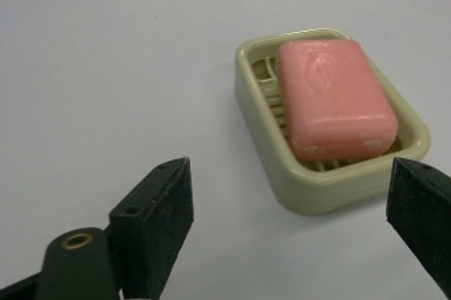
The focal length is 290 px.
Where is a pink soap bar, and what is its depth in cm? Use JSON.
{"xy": [342, 125], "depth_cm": 14.2}
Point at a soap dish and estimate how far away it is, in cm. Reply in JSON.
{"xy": [317, 186], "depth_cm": 13.8}
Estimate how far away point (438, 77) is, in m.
0.227
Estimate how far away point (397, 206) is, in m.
0.095
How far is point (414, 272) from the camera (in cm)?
14.3
